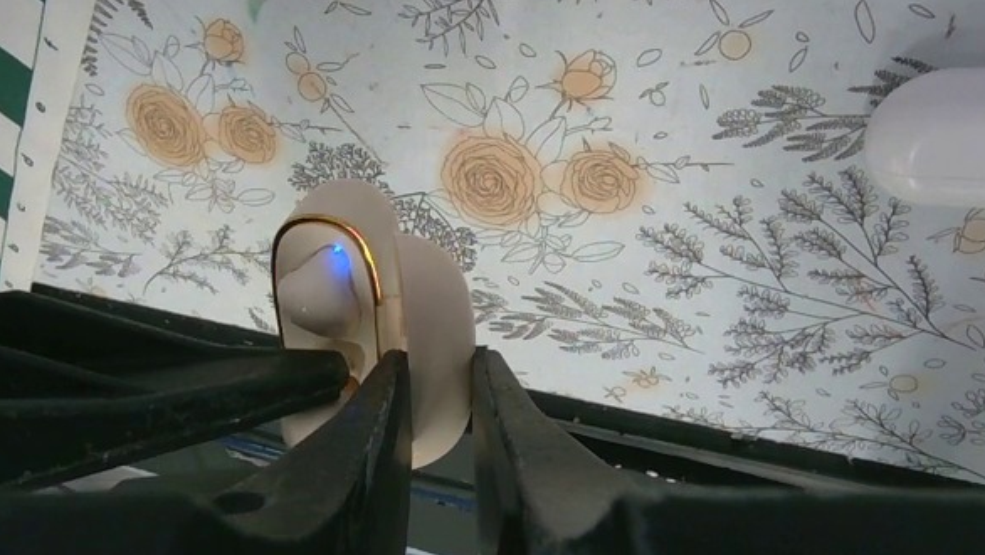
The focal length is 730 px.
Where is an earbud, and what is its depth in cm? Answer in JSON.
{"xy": [316, 303], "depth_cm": 14.4}
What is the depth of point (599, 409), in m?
0.337
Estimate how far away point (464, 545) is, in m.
0.431
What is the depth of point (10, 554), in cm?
3.2
